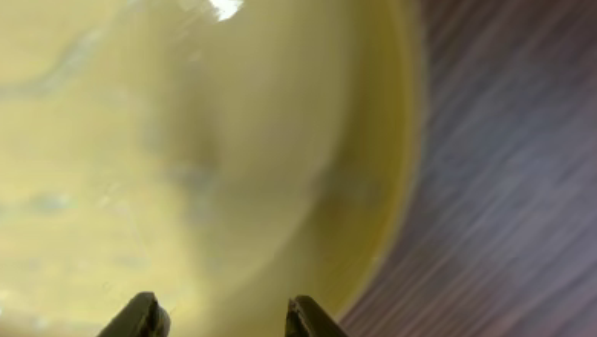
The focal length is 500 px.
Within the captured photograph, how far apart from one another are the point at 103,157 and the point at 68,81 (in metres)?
0.024

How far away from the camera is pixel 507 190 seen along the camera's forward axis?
0.485 ft

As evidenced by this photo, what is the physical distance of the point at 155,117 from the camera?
13.2 cm

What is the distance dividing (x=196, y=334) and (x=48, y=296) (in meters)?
0.052

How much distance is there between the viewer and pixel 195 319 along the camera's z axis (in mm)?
159

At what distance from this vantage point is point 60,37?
0.121 meters

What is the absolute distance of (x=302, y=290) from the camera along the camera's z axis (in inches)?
6.09

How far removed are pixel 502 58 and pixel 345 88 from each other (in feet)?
0.129

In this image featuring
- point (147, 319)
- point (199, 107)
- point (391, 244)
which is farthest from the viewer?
point (391, 244)

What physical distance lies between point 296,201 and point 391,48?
0.049m

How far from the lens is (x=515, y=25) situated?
12.8cm

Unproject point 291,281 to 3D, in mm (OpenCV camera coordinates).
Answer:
(-3, 34, 154)

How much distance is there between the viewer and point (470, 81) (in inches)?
5.28

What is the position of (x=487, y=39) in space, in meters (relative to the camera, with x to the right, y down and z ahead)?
(0.046, -0.032, 0.129)

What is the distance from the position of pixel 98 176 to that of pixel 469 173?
105mm

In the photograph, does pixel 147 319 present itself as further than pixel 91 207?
No

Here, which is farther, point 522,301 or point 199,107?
point 522,301

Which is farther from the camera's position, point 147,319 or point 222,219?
point 222,219

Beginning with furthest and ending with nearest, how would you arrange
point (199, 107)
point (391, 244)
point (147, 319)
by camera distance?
point (391, 244) > point (199, 107) > point (147, 319)

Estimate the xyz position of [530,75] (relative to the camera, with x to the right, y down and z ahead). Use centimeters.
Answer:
(5.8, -2.4, 13.4)

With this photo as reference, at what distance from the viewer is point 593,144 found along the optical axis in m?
0.142

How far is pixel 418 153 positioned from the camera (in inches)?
5.61

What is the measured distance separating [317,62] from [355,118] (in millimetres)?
19
